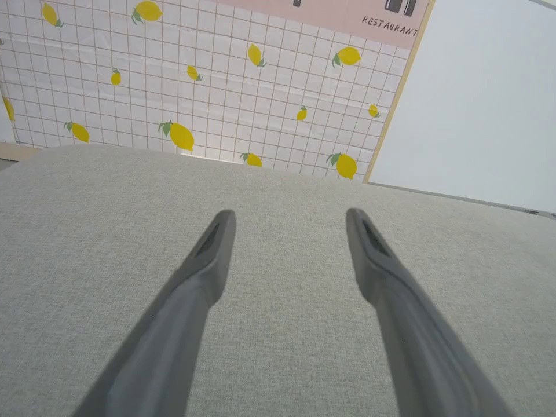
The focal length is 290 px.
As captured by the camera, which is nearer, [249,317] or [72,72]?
[249,317]

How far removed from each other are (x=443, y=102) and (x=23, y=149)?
1561 millimetres

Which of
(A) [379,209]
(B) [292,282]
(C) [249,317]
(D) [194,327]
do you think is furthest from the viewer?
(A) [379,209]

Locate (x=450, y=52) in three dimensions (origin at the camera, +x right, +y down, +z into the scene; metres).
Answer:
(0.610, -0.553, 0.955)

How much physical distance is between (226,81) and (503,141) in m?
1.15

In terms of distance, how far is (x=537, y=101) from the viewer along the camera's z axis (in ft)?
3.47

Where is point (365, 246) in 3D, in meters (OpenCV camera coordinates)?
(0.027, 0.011, 0.086)

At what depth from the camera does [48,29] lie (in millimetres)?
770

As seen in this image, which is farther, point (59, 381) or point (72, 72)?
point (72, 72)

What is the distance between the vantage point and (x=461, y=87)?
1022mm

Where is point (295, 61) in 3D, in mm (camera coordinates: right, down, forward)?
(52, -449, 839)

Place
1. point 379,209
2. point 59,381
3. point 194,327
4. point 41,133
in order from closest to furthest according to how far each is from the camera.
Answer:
1. point 194,327
2. point 59,381
3. point 379,209
4. point 41,133

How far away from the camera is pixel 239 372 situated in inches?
7.73

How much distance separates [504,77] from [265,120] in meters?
0.92

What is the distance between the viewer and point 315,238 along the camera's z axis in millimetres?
326

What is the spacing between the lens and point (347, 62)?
0.84m

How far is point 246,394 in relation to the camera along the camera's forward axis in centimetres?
18.7

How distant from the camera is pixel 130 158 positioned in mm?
431

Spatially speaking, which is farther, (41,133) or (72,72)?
(41,133)

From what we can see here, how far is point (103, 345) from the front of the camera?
0.635ft

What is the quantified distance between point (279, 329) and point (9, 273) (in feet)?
0.74

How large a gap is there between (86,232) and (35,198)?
10.0cm

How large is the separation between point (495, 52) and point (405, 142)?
0.43 meters
